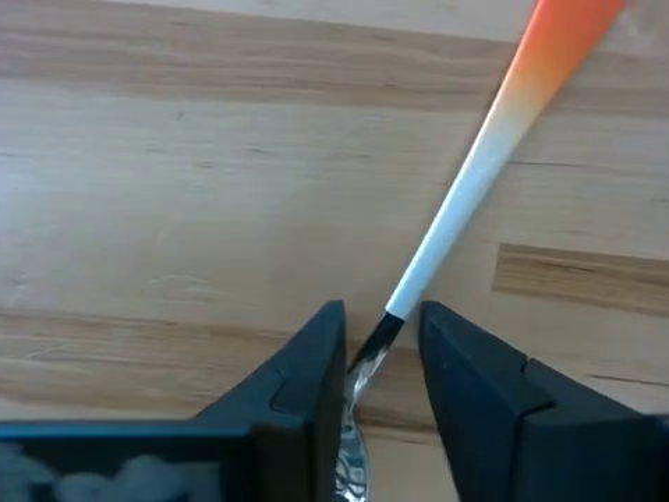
range the point at [186, 212] to the spoon near [466, 195]	63 mm
range the point at [395, 25] to the point at [236, 103]	38 mm
range the point at [25, 105] to the point at [390, 32]	82 mm
range the point at [268, 216] to the point at [68, 103]	51 mm
the spoon near [466, 195] depth	99 mm
estimated depth of the point at [268, 216]	104 mm
the point at [186, 212] depth value	105 mm
depth at the point at [236, 103]	99 mm
